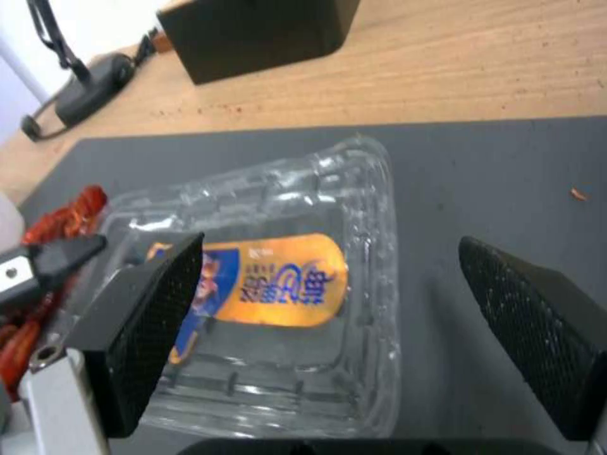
Query: Check which of pixel (376, 184) and pixel (91, 23) is farther from the camera.
A. pixel (91, 23) B. pixel (376, 184)
Result: A
Query: Which of pixel (95, 195) and pixel (451, 277) is at the front, depth-wise?
A. pixel (451, 277) B. pixel (95, 195)
Result: A
Query: I'm trying to tell which is farther from the camera, pixel (571, 89) or pixel (460, 351).
A. pixel (571, 89) B. pixel (460, 351)
Result: A
